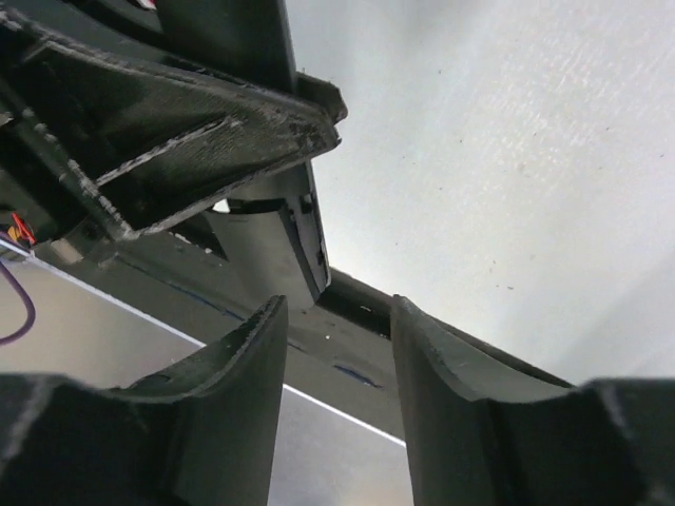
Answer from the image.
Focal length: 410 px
How far away does pixel (529, 434) sit from the point where this was shot?
[a] 70mm
[b] 48mm
b
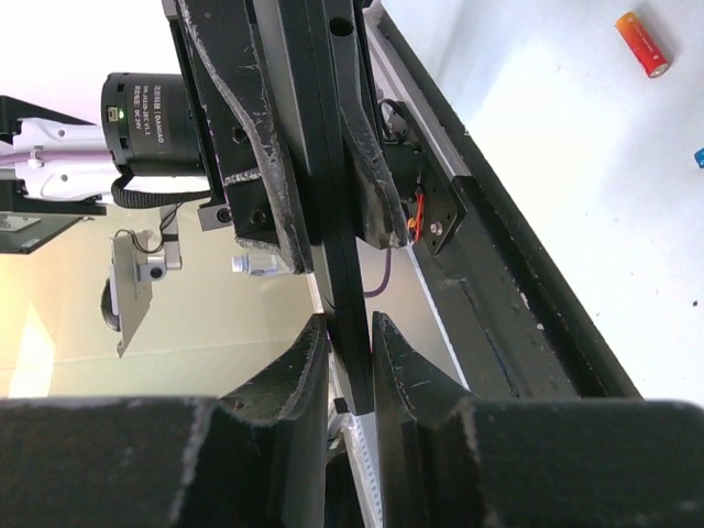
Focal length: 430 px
How far away does pixel (425, 218) sit from the point where this was shot?
[a] 471mm
[b] 306mm
a
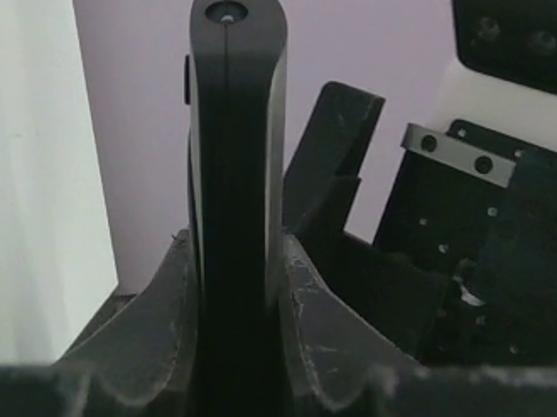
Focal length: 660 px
How far away does pixel (399, 73) sit from the point where this was shot?
[a] 2552mm
[b] 741mm
[c] 1375mm
[d] 399mm
b
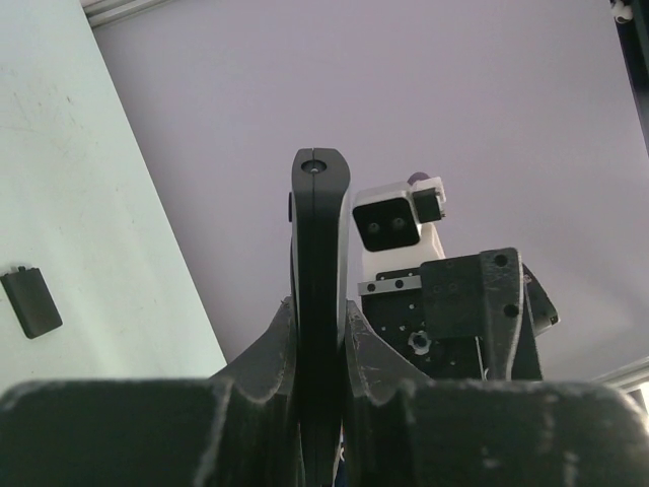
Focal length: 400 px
How far away does pixel (369, 98) sit from the point where this was shot?
[a] 747mm
[b] 1384mm
a
